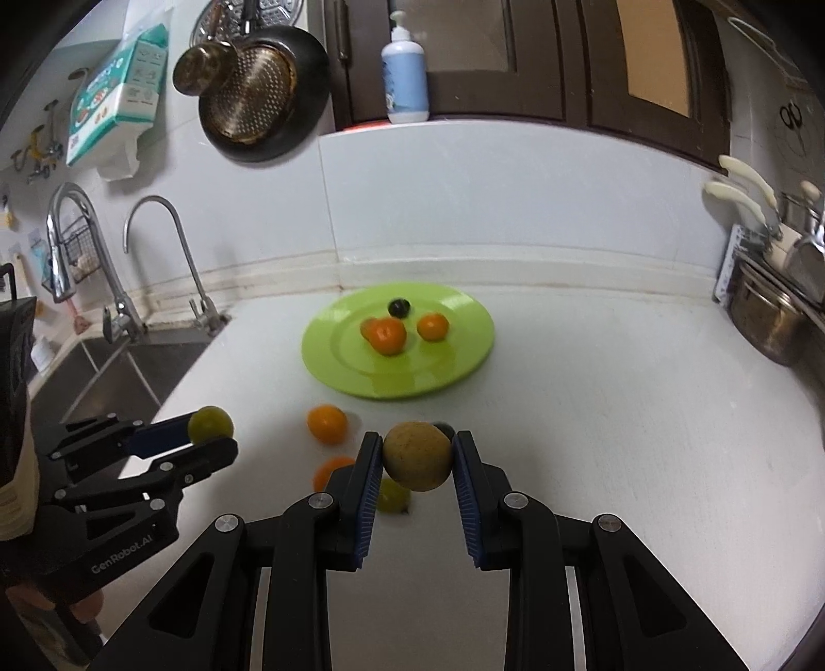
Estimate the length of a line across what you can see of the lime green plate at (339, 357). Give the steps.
True size ≈ 21.2 cm
Edges: (302, 351), (493, 330)
Apparent size = √((493 − 302)² + (351 − 330)²) = 192 px
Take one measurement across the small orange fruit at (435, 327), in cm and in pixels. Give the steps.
True size ≈ 3.5 cm
Edges: (416, 327), (449, 327)
Apparent size = 449 − 416 = 33 px
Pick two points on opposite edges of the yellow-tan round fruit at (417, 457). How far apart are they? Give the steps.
True size ≈ 2.5 cm
Edges: (417, 421), (417, 491)
Apparent size = 491 − 421 = 70 px
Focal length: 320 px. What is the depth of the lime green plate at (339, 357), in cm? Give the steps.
Distance from the camera = focal length × true size / apparent size = 320 × 21.2 / 192 = 35.3 cm
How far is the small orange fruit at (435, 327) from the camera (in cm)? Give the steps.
Distance from the camera = focal length × true size / apparent size = 320 × 3.5 / 33 = 33.9 cm
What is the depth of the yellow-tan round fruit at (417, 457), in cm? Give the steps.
Distance from the camera = focal length × true size / apparent size = 320 × 2.5 / 70 = 11.4 cm
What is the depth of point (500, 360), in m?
0.330
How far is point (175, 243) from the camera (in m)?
0.463
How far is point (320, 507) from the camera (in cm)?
7.1
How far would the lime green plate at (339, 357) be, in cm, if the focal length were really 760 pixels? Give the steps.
Distance from the camera = focal length × true size / apparent size = 760 × 21.2 / 192 = 83.9 cm
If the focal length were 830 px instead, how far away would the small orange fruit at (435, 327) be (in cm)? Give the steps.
Distance from the camera = focal length × true size / apparent size = 830 × 3.5 / 33 = 88.0 cm
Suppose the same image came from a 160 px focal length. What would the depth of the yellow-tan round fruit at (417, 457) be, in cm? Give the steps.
Distance from the camera = focal length × true size / apparent size = 160 × 2.5 / 70 = 5.7 cm
